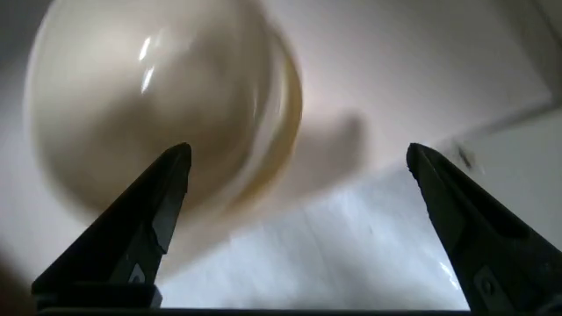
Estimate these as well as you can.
Q: Depth of point (379,288) from the viewer?
A: 0.545 m
Q: Work out which of point (270,222) and point (363,161) is closer to the camera.
A: Point (363,161)
Q: From this vantage point, how far off is point (325,205)?
A: 0.583 m
Q: Is it more than 1 m from the camera to point (252,284)? True or false?
A: False
Q: How far apart are point (252,284) and point (325,205) in real space, point to point?
A: 0.237 m
Q: Give the 3D distance separating point (335,290) and point (363,161).
A: 0.282 m
Q: In this picture, how far from the camera is point (335,290)?
A: 0.570 m
Q: What distance separates point (415,259) from the camera?
A: 0.528 m
